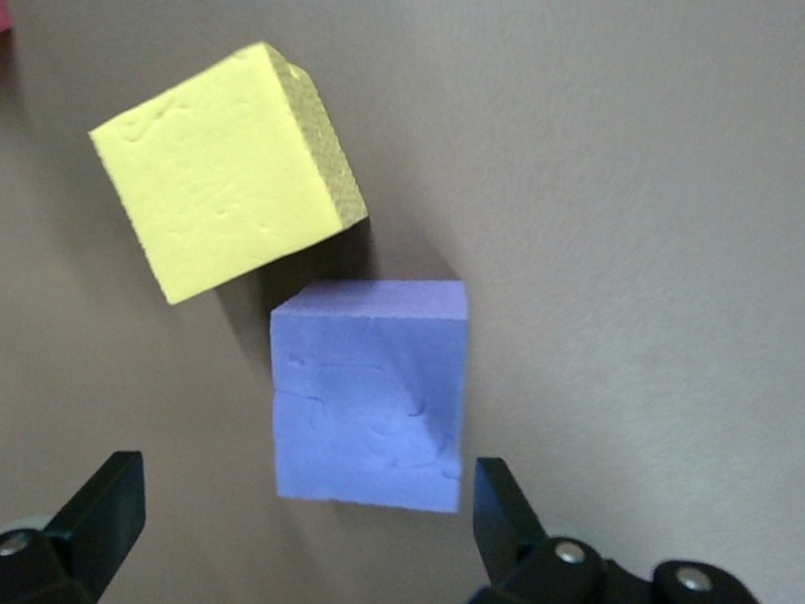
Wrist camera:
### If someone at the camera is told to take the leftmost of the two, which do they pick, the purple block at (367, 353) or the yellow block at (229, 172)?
the yellow block

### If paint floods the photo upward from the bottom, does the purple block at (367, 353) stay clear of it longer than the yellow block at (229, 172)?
no

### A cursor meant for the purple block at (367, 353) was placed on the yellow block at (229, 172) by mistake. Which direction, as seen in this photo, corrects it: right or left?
right

